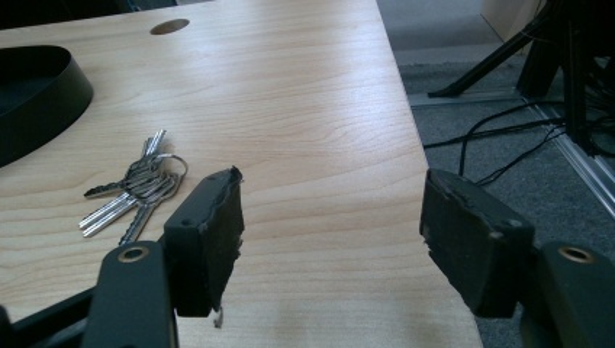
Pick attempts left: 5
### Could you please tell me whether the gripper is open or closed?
It is open.

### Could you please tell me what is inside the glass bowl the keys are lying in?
The keys are not in a glass bowl; they are lying directly on the wooden surface.

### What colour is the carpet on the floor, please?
Grey.

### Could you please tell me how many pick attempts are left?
There are 5 pick attempts left.

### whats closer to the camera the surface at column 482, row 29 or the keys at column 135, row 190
the keys at column 135, row 190

